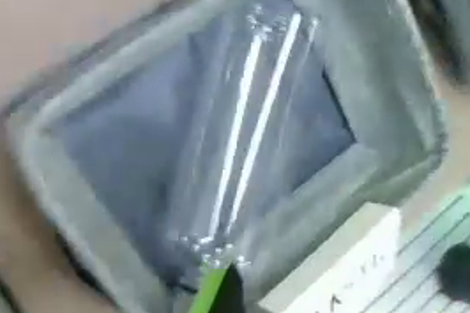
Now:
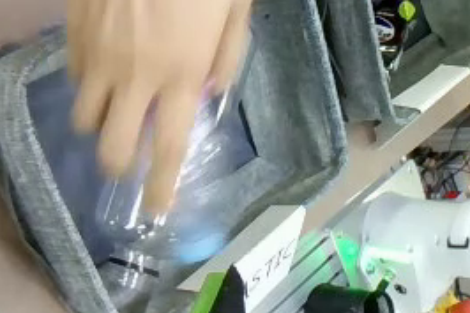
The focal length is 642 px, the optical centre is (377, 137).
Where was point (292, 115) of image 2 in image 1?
[389, 97]
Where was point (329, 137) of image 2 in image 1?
[430, 121]
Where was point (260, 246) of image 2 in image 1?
[343, 261]
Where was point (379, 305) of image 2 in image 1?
out of view
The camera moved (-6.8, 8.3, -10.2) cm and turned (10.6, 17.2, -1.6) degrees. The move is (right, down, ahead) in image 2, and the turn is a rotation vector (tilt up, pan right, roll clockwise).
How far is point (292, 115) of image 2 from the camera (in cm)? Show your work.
Match in image 1: (389, 97)
Lens distortion: small
Corrected for the turn = (389, 97) rotated by (-10.6, -17.2, 1.6) degrees = (190, 215)
Shift in x = 190 − 292 = -102 px
Pixels from centre = 190 − 377 = -187 px
Depth = (focal length × move right − pixels from centre × move ahead) ÷ shift = (642 × (-6.8) − (-187) × (-10.2)) ÷ (-102) = (-4365.6 − 1907.4) ÷ (-102) = -6273 ÷ (-102) = 61.5 cm
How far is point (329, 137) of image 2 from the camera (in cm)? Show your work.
Match in image 1: (430, 121)
Lens distortion: small
Corrected for the turn = (430, 121) rotated by (-10.6, -17.2, 1.6) degrees = (232, 241)
Shift in y = 241 − 137 = 104 px
Pixels from centre = 241 − 137 = 104 px
Depth = (focal length × move down − pixels from centre × move ahead) ÷ shift = (642 × 8.3 − 104 × (-10.2)) ÷ 104 = (5328.6 − (-1060.8)) ÷ 104 = 6389.4 ÷ 104 = 61.4 cm
